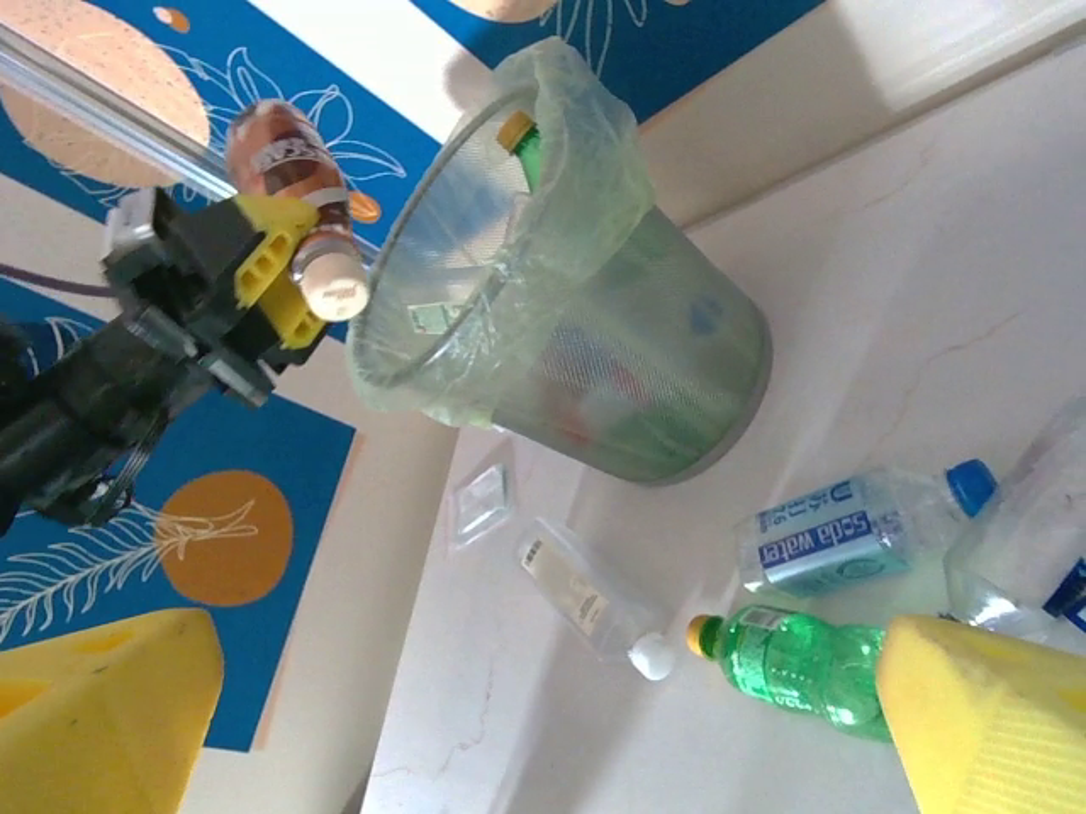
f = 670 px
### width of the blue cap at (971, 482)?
2.5 centimeters.

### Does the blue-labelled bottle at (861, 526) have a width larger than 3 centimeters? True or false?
True.

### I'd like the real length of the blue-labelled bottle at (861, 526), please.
15.6 centimeters.

